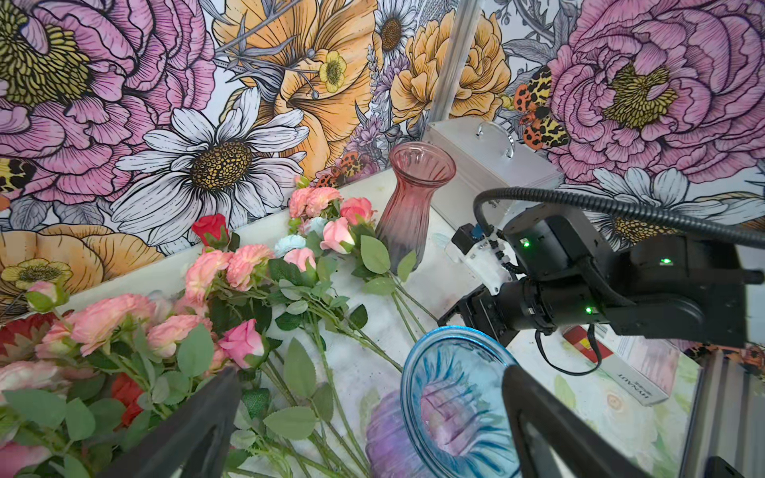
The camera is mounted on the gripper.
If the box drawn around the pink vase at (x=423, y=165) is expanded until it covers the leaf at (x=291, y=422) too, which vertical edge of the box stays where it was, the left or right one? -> right
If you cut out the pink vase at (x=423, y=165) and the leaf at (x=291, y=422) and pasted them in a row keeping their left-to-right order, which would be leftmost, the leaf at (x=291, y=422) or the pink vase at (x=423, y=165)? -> the leaf
